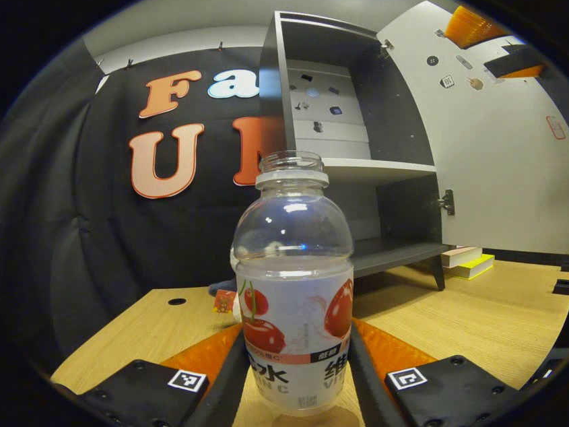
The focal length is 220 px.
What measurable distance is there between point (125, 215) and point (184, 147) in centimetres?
37.2

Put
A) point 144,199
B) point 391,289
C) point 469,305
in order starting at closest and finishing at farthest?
1. point 469,305
2. point 391,289
3. point 144,199

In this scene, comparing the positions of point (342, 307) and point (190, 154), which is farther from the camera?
point (190, 154)

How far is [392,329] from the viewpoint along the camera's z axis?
0.978ft

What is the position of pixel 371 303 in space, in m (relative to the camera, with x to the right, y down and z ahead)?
(0.201, 0.237, 0.425)

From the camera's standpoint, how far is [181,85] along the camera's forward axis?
715mm

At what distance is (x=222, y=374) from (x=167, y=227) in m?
0.729

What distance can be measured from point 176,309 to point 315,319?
1.810ft

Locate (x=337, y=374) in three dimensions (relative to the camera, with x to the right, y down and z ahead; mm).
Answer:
(30, 110, 91)

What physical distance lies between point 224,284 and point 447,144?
0.574 metres

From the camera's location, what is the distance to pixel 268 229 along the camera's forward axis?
100 millimetres

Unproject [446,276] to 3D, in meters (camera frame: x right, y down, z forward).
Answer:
(0.466, 0.201, 0.458)

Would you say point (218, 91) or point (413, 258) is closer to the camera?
point (413, 258)

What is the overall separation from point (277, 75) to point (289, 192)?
14.81 inches

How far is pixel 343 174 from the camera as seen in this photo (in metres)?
0.415

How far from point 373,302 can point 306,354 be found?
42.2cm

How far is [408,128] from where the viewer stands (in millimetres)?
472

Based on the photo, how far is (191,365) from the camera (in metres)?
0.075

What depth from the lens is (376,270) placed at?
0.339 meters

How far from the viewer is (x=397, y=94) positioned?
1.546ft

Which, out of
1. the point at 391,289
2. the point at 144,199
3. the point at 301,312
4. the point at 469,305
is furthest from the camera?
the point at 144,199

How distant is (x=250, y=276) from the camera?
93 mm

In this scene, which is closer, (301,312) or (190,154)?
(301,312)
